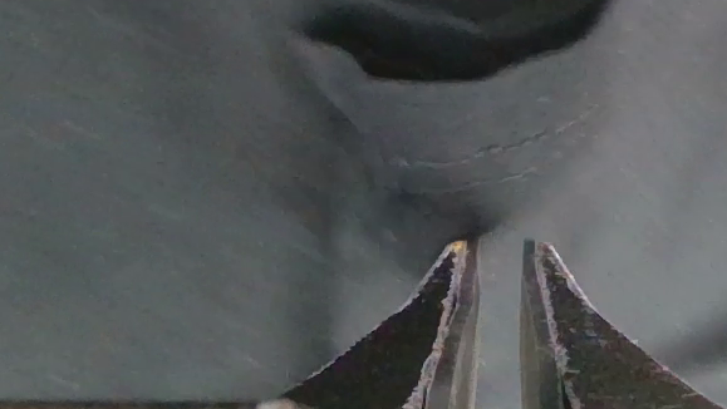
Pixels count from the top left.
measured depth of the point at (138, 9)	14.3 cm
depth to the point at (613, 16)	16.4 cm
distance from camera to the point at (284, 290)	17.6 cm
